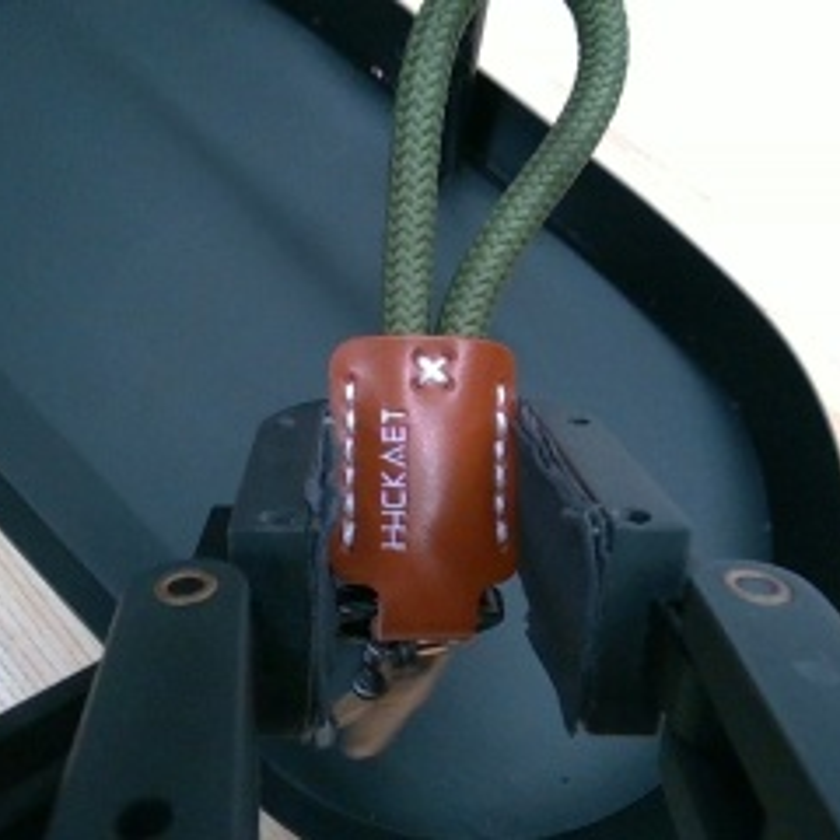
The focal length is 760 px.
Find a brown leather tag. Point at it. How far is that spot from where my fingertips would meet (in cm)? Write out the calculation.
Where the fingertips would meet: at (419, 463), depth ≈ 11.2 cm
Brown leather tag: at (418, 386), depth ≈ 9.1 cm
Ahead = object depth − fingertip depth = 9.1 − 11.2 = -2.1 cm
Right of the fingertips ≈ -0.2 cm
Down from the fingertips ≈ -1.0 cm
Total distance = √(ahead² + right² + down²) = √((-2.1)² + (-0.2)² + (-1.0)²) = 2.3 cm
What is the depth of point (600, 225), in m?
0.193
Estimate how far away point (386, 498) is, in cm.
8.9
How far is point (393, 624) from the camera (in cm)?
8.7
